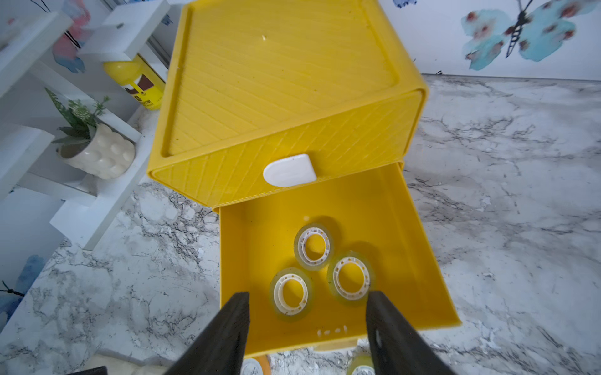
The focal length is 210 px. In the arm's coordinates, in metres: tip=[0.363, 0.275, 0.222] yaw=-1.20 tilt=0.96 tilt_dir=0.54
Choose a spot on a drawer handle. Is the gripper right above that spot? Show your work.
Drawer handle: pixel (289, 172)
Going straight down, the gripper lands at: (333, 304)
Gap right in the image: about -0.016 m
Gap up in the image: about 0.079 m
Image right, in the arm's axes = (cos(yaw), sin(yaw)) = (cos(-1.20), sin(-1.20)) = (0.362, -0.932)
Image up, in the arm's axes = (-sin(yaw), cos(yaw)) = (0.932, 0.362)
Move = gap right * image right + gap up * image up = -0.016 * (0.362, -0.932) + 0.079 * (0.932, 0.362) = (0.068, 0.044) m
New position = tip + move = (0.363, 0.275) + (0.068, 0.044) = (0.431, 0.319) m
Distance to move = sqrt(0.068^2 + 0.044^2) = 0.081 m
Lined up (within 0.02 m)? 0.081 >= 0.02, so no
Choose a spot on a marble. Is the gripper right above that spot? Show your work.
Marble: pixel (504, 158)
Going straight down, the gripper lands at: (333, 304)
Gap right in the image: about 0.249 m
Gap up in the image: about 0.177 m
Image right, in the arm's axes = (cos(yaw), sin(yaw)) = (cos(-1.20), sin(-1.20)) = (0.362, -0.932)
Image up, in the arm's axes = (-sin(yaw), cos(yaw)) = (0.932, 0.362)
Move = gap right * image right + gap up * image up = 0.249 * (0.362, -0.932) + 0.177 * (0.932, 0.362) = (0.255, -0.168) m
New position = tip + move = (0.363, 0.275) + (0.255, -0.168) = (0.618, 0.107) m
Distance to move = sqrt(0.255^2 + (-0.168)^2) = 0.305 m
Lined up (within 0.02 m)? 0.305 >= 0.02, so no
